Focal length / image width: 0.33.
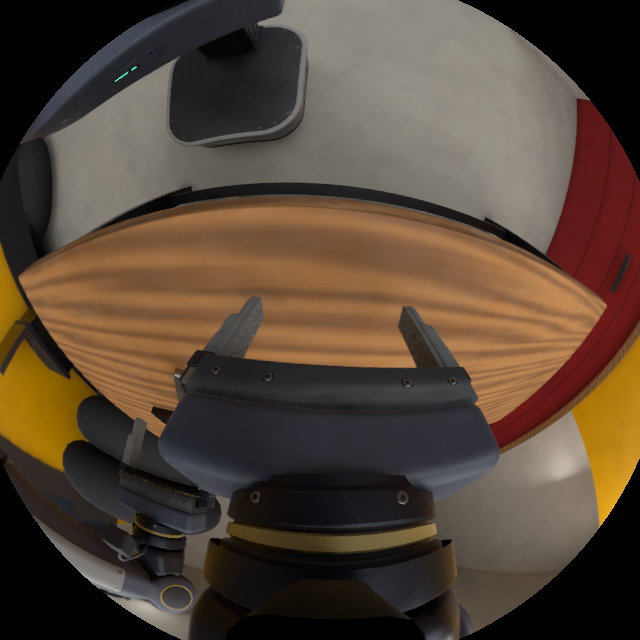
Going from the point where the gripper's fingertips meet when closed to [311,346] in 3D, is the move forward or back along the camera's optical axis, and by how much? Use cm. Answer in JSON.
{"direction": "forward", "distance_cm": 6.7}

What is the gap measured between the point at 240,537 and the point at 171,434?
3.5 centimetres

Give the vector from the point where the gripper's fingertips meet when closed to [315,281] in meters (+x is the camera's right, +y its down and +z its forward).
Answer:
(-0.013, -0.026, 0.011)

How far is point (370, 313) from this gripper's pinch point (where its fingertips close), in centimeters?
5.5

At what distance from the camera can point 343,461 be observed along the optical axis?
0.146 feet

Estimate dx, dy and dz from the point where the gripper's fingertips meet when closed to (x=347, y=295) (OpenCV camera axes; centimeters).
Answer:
(1.5, -1.6, 2.2)

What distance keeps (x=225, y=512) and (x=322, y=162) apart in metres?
5.642

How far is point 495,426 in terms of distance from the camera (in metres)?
1.413

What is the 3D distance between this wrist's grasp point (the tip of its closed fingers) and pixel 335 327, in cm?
5.1

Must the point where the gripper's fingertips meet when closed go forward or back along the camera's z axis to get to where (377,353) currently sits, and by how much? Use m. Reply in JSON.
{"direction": "forward", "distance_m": 0.082}

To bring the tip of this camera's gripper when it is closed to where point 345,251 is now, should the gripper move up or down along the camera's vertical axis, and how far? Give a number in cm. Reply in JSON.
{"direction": "up", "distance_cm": 4.7}

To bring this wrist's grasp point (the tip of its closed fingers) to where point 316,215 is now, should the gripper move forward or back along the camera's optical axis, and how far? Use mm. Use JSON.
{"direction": "back", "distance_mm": 27}

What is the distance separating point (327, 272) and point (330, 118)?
2.912 ft

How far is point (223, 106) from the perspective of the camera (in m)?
0.360

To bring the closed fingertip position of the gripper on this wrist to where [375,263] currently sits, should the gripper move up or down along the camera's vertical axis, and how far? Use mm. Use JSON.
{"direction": "up", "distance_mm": 40}

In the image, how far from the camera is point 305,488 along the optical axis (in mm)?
34

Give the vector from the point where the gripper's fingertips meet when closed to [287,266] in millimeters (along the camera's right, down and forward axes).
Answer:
(-36, -37, 0)

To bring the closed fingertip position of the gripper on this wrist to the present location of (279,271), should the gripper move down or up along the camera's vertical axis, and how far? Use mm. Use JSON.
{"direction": "up", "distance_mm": 33}

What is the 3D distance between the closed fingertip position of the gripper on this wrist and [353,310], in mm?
41

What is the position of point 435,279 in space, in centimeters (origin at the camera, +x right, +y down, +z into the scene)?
(10.9, -3.8, 17.6)
